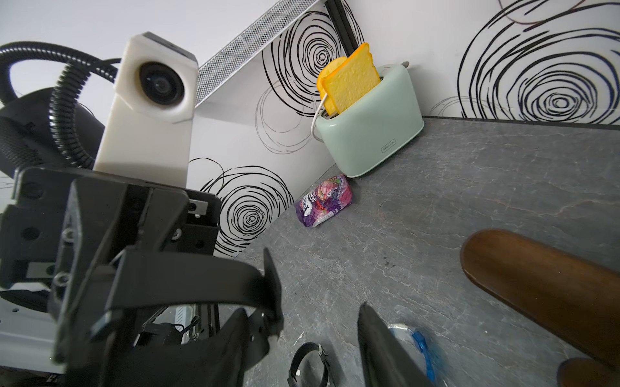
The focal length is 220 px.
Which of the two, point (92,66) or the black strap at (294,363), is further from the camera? the black strap at (294,363)
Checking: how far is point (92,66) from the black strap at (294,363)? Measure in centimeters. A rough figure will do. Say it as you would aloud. thirty-eight centimetres
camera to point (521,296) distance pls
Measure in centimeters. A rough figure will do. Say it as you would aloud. fourteen centimetres
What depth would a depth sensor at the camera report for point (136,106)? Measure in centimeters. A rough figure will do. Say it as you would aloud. twelve centimetres
